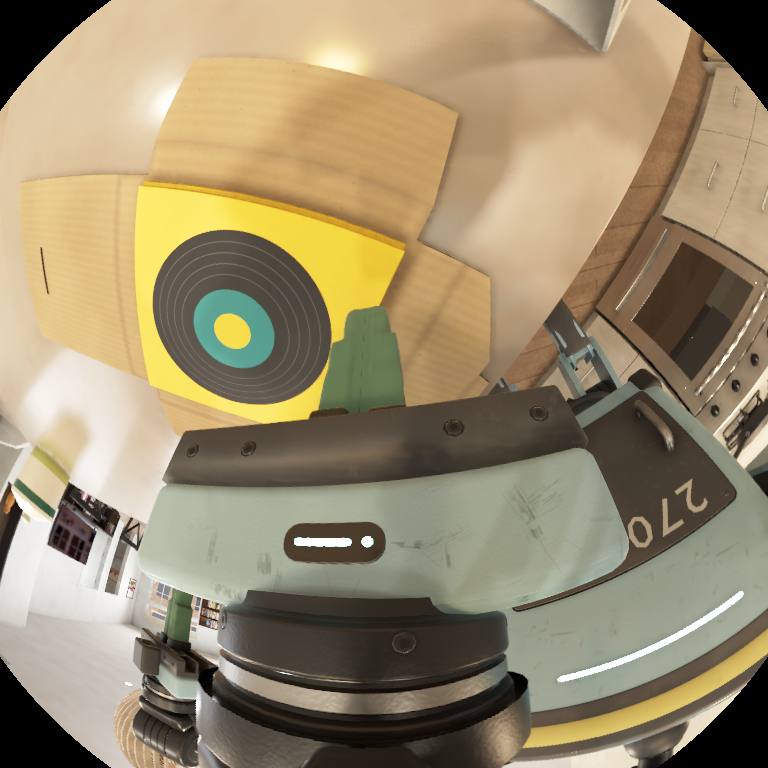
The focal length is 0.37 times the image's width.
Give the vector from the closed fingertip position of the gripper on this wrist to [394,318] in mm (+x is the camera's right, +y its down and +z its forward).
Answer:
(15, -13, 41)

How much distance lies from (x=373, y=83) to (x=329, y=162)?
0.054m

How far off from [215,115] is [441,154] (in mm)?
136

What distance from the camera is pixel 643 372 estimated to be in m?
0.316

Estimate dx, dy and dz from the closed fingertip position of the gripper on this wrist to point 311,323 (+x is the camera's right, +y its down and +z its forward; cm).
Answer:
(-4.0, -0.8, 3.1)

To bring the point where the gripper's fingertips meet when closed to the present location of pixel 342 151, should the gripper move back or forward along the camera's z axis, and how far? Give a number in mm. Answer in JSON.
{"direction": "back", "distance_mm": 32}

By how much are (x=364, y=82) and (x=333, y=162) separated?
0.173ft

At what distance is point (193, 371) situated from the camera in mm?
203

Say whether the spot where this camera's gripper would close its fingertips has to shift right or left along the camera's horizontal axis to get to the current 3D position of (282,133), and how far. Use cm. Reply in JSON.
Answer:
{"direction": "left", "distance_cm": 4.8}

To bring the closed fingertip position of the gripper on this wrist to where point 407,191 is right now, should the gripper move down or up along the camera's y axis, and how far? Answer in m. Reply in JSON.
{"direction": "up", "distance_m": 0.076}

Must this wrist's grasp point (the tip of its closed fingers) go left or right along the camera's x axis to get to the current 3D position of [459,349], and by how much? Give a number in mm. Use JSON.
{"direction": "right", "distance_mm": 65}

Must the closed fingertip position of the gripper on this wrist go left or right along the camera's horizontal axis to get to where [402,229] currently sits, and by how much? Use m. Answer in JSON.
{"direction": "right", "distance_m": 0.019}

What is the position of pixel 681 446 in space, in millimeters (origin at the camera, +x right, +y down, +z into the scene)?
(338, 71, 189)

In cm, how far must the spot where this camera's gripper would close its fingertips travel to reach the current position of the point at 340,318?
3.7

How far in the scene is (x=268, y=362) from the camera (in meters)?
0.200

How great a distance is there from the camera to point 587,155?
10.6 cm

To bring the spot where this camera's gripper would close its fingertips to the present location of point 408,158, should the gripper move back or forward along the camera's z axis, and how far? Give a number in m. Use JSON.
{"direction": "back", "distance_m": 0.028}

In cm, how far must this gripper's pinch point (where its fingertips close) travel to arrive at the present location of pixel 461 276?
7.2

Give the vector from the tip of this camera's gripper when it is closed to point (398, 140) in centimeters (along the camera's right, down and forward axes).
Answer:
(1.6, -9.9, -3.5)

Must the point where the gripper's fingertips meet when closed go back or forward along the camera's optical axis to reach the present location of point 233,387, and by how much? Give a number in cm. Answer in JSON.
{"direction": "forward", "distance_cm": 6.6}
